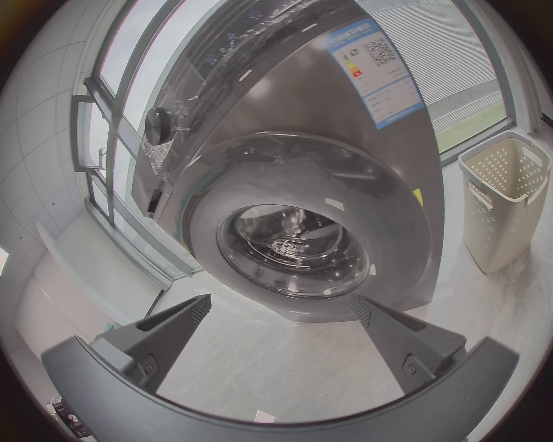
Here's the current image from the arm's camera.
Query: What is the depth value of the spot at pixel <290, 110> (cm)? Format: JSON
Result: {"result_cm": 13.5}
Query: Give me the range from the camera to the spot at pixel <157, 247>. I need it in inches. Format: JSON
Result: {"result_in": 76.3}
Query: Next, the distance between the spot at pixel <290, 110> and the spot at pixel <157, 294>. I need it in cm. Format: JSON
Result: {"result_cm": 419.3}
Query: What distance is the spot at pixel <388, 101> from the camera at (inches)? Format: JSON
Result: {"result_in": 4.0}
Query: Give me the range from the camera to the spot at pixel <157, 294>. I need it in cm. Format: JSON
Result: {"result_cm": 267.5}
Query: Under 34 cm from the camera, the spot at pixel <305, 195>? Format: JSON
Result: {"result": true}
